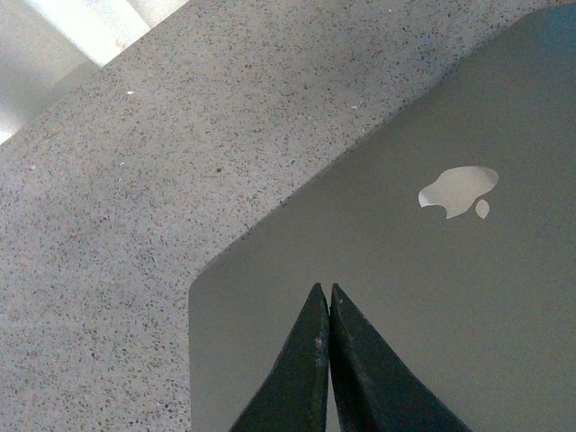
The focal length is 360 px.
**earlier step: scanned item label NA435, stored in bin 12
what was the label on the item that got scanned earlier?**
the scanned label was NA435.

**Range to the spot at 503,147?**
approximately 8.9 inches

**I want to know how far the shiny apple logo located at 458,191 is from the camera.**
approximately 8.9 inches

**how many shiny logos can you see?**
just one

**Check whether the spot at 235,157 lies at a greater depth than the spot at 486,248.**
yes

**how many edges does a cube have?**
a cube has 12 edges.

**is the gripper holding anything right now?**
no, it doesn't look like it's holding anything.

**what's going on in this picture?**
a dark gripper is pointed at a flat grey surface with a shiny logo on it, lying on a speckled countertop.

**Straight-line distance, the shiny apple logo located at 458,191 to the spot at 212,22?**
approximately 9.8 inches

